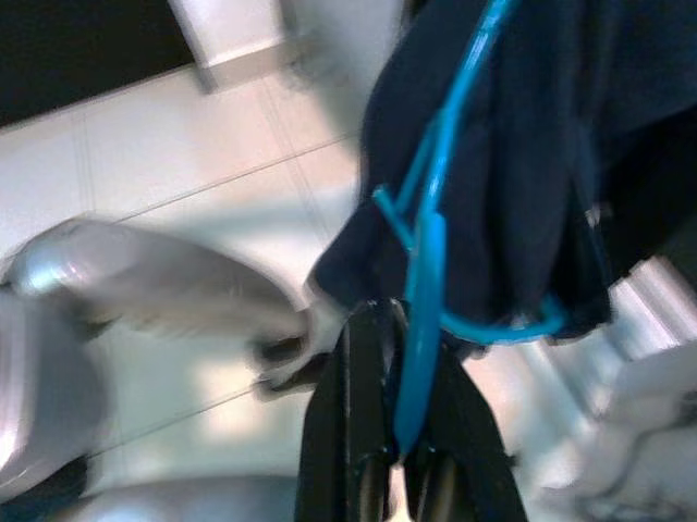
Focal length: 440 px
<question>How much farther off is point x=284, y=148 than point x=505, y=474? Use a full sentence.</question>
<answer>The depth gap between point x=505, y=474 and the farther point x=284, y=148 is 109.3 centimetres.</answer>
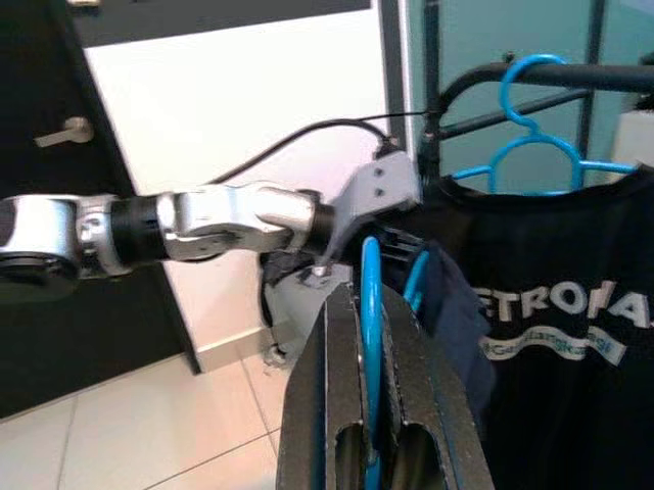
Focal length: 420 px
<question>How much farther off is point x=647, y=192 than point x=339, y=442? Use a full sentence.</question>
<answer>The depth gap between point x=339, y=442 and the farther point x=647, y=192 is 25.6 centimetres.</answer>
